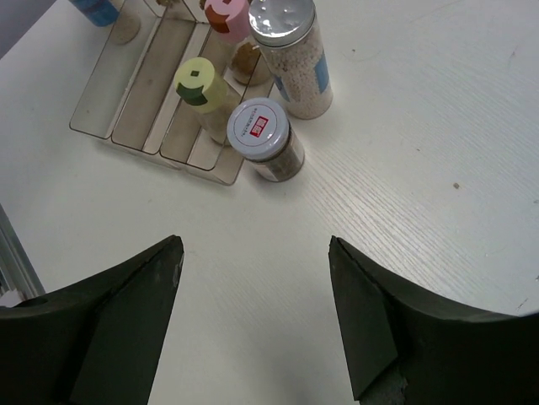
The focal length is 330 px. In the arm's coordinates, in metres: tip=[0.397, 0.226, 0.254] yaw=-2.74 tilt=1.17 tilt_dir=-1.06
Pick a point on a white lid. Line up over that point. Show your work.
White lid: at (258, 126)
Spot straight below the gripper: (318, 276)
Gap right in the picture ≈ -0.041 m
Gap up in the picture ≈ 0.135 m
Picture right, in the arm's axes = (cos(yaw), sin(yaw)) = (cos(-2.74), sin(-2.74)) = (-0.920, -0.391)
Picture up, in the arm's axes = (-sin(yaw), cos(yaw)) = (0.391, -0.920)
Move = gap right × picture right + gap up × picture up = -0.041 × (-0.920, -0.391) + 0.135 × (0.391, -0.920) = (0.091, -0.108) m
New position = tip + move = (0.397, 0.226) + (0.091, -0.108) = (0.488, 0.118) m
Distance to move = √(0.091² + (-0.108)²) = 0.141 m
Lined up already (within 0.02 m)? 0.141 ≥ 0.02, so no
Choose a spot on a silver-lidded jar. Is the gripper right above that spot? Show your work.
Silver-lidded jar: at (285, 27)
Spot straight below the gripper: (318, 276)
Gap right in the picture ≈ -0.002 m
Gap up in the picture ≈ 0.190 m
Picture right, in the arm's axes = (cos(yaw), sin(yaw)) = (cos(-2.74), sin(-2.74)) = (-0.920, -0.391)
Picture up, in the arm's axes = (-sin(yaw), cos(yaw)) = (0.391, -0.920)
Move = gap right × picture right + gap up × picture up = -0.002 × (-0.920, -0.391) + 0.190 × (0.391, -0.920) = (0.076, -0.174) m
New position = tip + move = (0.397, 0.226) + (0.076, -0.174) = (0.473, 0.052) m
Distance to move = √(0.076² + (-0.174)²) = 0.190 m
Lined up (within 0.02 m)? 0.190 ≥ 0.02, so no
